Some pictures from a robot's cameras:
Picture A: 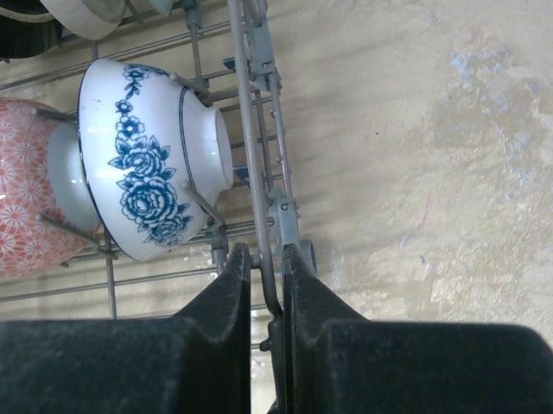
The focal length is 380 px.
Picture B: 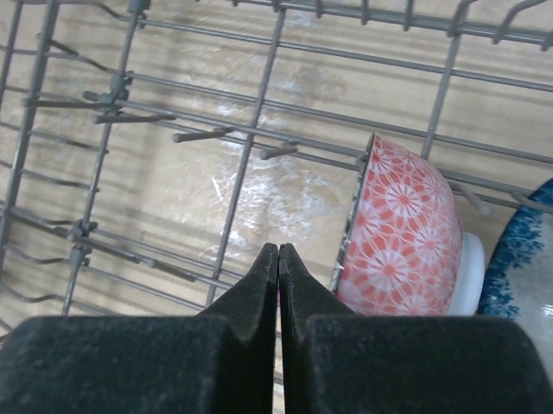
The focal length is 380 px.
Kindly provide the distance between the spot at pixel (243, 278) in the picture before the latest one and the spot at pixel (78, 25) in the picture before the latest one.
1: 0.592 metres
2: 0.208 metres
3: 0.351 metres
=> 2: 0.208 metres
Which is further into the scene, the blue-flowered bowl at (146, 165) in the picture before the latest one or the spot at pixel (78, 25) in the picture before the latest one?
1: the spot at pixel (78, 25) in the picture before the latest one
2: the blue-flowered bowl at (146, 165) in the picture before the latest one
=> 1: the spot at pixel (78, 25) in the picture before the latest one
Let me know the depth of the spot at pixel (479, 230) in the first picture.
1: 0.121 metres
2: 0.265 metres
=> 2: 0.265 metres
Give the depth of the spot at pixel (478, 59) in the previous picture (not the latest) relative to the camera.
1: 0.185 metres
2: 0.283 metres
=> 2: 0.283 metres
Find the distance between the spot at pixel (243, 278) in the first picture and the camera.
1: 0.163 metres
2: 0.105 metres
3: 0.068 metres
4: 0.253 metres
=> 2: 0.105 metres
